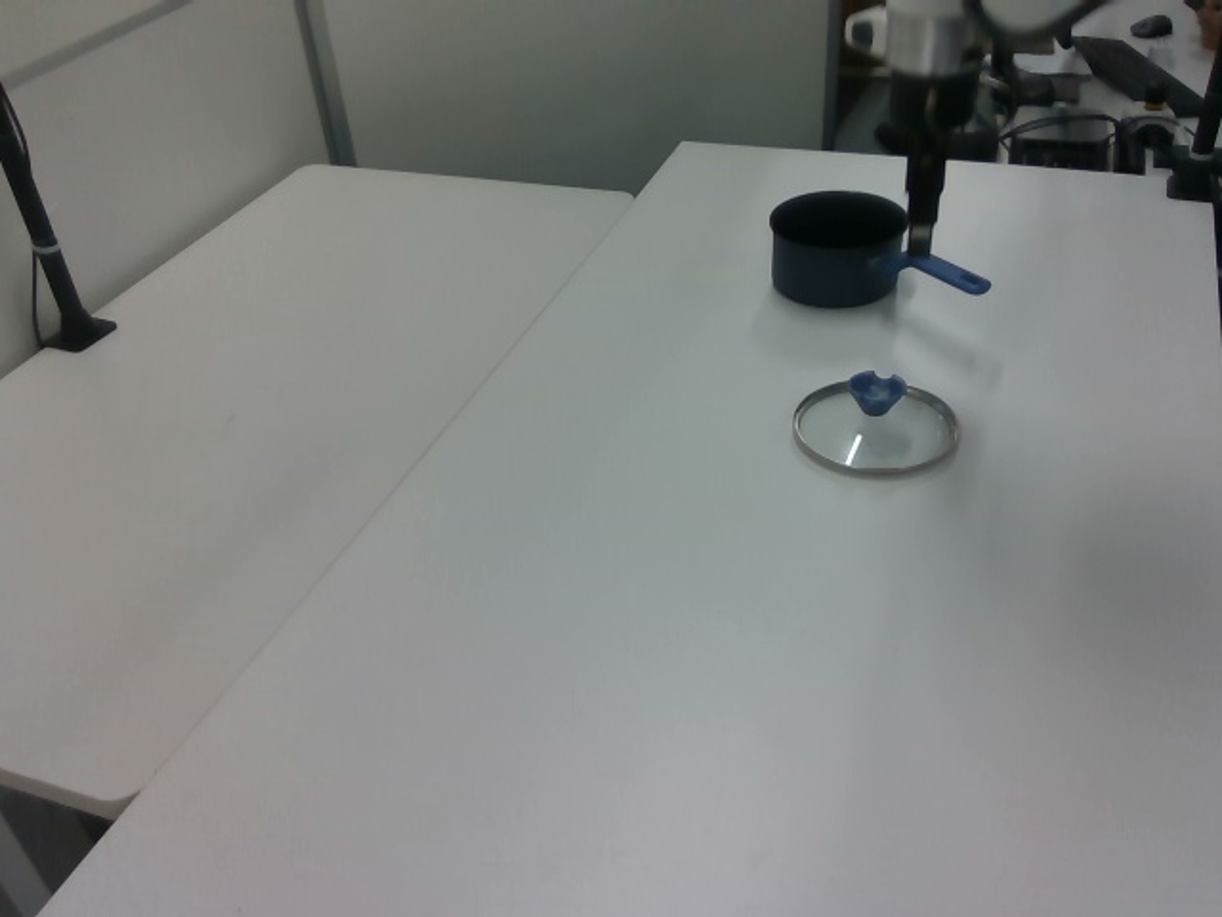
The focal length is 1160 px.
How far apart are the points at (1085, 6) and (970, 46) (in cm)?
14.8
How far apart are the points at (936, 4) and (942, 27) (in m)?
0.019
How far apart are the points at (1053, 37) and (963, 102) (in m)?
0.156
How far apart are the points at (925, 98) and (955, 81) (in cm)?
3.0
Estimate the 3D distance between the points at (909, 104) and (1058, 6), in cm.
19.3
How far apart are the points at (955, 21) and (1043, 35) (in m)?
0.117
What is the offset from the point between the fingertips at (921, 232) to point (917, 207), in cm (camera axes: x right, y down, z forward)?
0.4, -3.1, 3.1
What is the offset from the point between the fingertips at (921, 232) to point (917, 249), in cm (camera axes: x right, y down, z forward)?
-1.6, 2.5, -4.7
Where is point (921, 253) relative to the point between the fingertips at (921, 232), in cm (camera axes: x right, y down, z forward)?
-1.2, 2.9, -4.7
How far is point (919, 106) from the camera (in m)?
1.021
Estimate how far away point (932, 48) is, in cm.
98.1
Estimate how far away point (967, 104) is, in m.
1.025
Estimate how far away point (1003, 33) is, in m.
0.871
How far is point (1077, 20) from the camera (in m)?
0.852
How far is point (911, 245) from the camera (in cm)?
109.0
